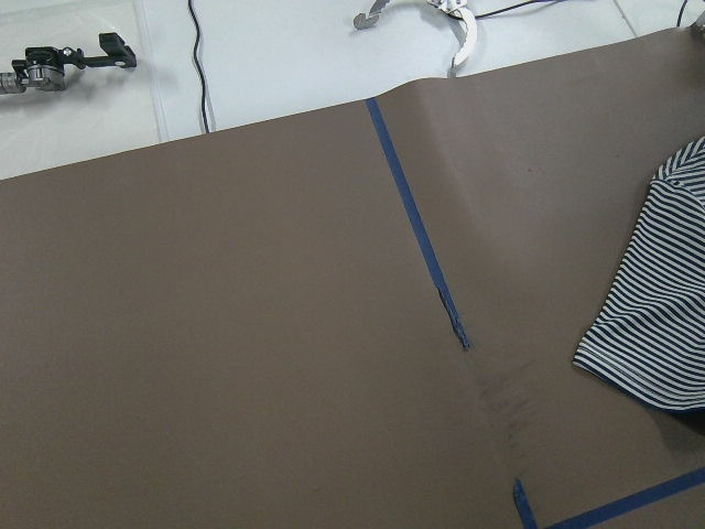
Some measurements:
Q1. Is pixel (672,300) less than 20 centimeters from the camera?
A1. No.

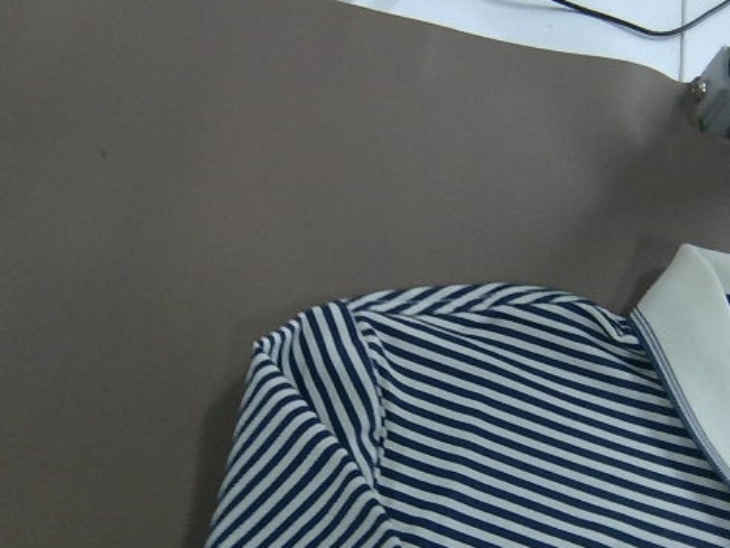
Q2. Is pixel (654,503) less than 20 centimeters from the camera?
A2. No.

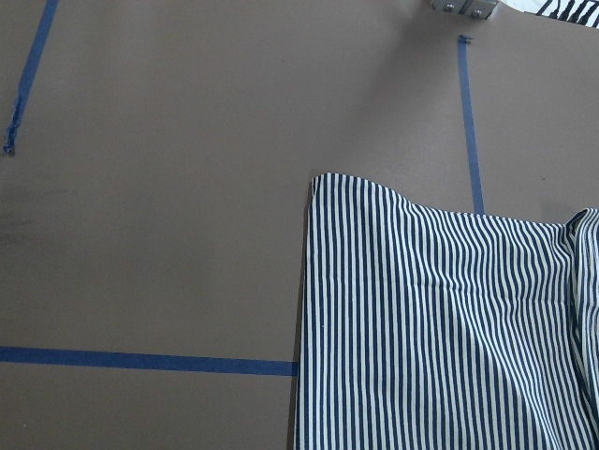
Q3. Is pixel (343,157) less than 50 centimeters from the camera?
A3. Yes.

